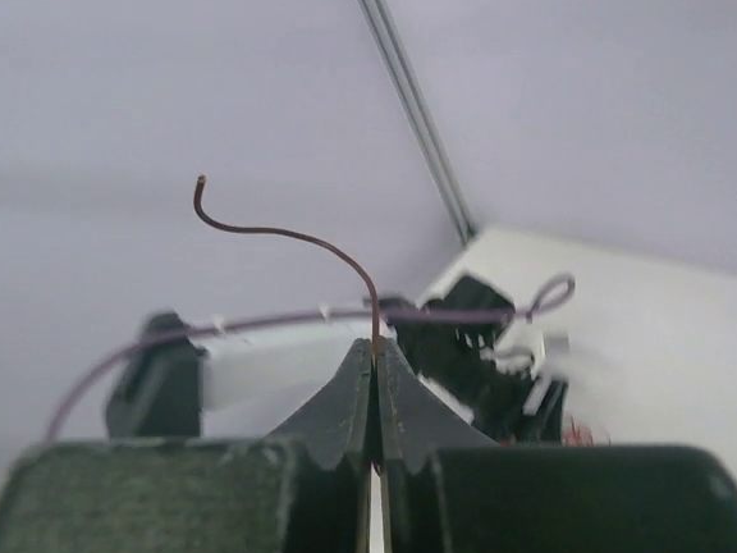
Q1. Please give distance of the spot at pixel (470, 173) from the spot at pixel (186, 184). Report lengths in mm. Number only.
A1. 503

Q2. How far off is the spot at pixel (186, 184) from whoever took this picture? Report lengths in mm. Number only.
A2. 703

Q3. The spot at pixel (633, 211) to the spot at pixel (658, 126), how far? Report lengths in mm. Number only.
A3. 148

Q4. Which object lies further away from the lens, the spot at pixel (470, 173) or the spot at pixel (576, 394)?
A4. spot at pixel (470, 173)

